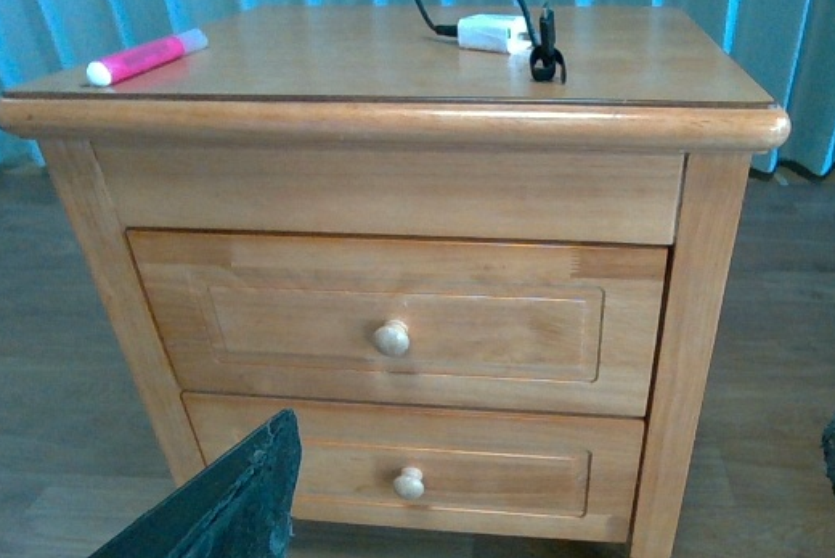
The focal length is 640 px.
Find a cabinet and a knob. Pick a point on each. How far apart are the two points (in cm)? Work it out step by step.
Cabinet: at (387, 185), depth ≈ 39.9 cm
Knob: at (394, 338), depth ≈ 44.3 cm
Gap across the image ≈ 9.9 cm
Depth gap = 44.3 - 39.9 = 4.4 cm
Distance = sqrt(gap across the image^2 + depth gap^2) = sqrt(9.9^2 + 4.4^2) = 10.8 cm
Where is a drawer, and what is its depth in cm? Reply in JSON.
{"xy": [514, 332], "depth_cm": 45.3}
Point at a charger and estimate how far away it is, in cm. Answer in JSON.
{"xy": [493, 32], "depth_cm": 48.0}
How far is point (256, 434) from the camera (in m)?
0.089
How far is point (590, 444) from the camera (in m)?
0.502
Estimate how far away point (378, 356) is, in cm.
47.6
